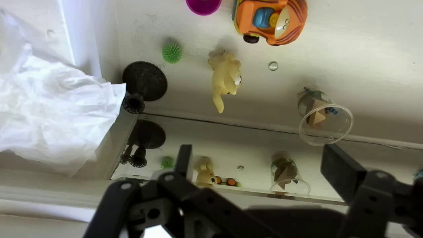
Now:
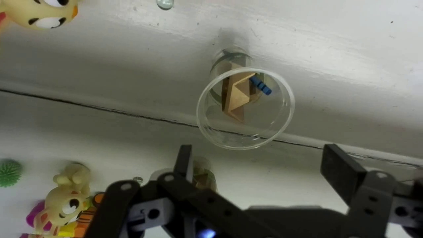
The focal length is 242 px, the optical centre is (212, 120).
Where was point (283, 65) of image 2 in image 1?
[342, 93]
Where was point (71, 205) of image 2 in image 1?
[212, 181]
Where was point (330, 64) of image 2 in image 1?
[374, 90]
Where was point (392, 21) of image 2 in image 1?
[414, 62]
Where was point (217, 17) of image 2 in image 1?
[302, 71]
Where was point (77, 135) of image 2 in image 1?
[210, 140]
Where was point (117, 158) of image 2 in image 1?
[231, 153]
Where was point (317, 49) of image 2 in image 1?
[364, 82]
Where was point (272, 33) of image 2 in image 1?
[335, 76]
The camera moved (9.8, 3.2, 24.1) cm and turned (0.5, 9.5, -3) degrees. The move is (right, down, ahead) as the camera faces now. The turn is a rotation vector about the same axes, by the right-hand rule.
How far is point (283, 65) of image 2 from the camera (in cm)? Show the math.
Match in image 1: (342, 93)
Lens distortion: small
Without the rotation = (342, 93) rotated by (-0.5, -9.5, 3) degrees = (295, 102)
Parallax in y = 102 - 65 = 37 px
Pixels from centre = 102 - 120 = -18 px
Depth = (focal length · move down - pixels from centre · move ahead) / parallax = (242 · 3.2 - (-18) · 24.1) / 37 = (774.4 - (-433.8)) / 37 = 1208.2 / 37 = 32.7 cm
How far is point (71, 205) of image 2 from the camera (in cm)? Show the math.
Match in image 1: (212, 181)
Lens distortion: small
Without the rotation = (212, 181) rotated by (-0.5, -9.5, 3) degrees = (168, 183)
Parallax in x = 168 - 71 = 97 px
Pixels from centre = 168 - 212 = -44 px
Depth = (focal length · move right - pixels from centre · move ahead) / parallax = (242 · 9.8 - (-44) · 24.1) / 97 = (2371.6 - (-1060.4)) / 97 = 3432 / 97 = 35.4 cm
